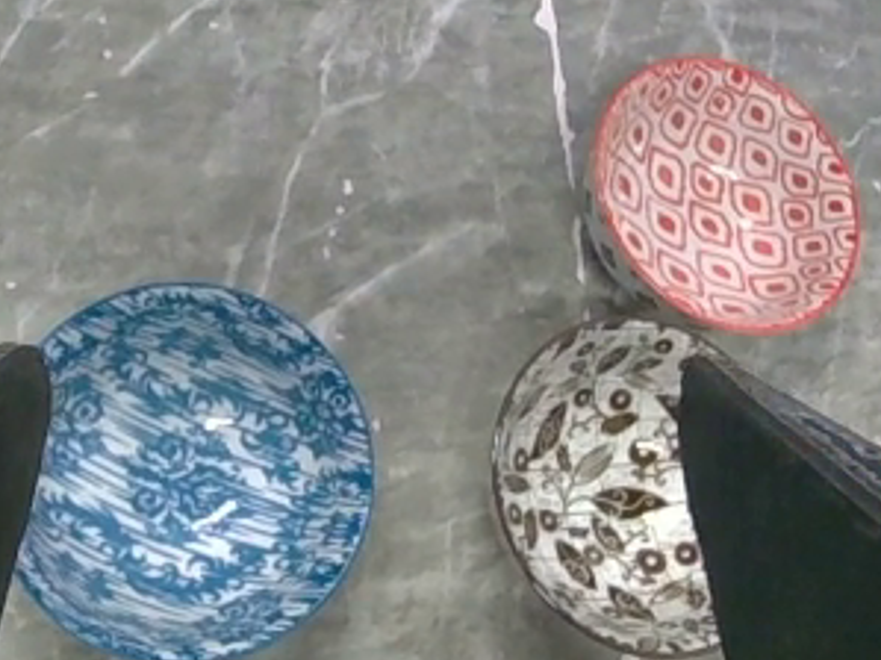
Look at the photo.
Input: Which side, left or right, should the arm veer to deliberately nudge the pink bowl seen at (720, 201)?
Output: right
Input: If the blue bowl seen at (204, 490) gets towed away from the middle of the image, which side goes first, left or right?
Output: left
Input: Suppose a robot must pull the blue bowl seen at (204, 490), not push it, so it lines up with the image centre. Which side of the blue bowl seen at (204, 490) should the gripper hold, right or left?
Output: right
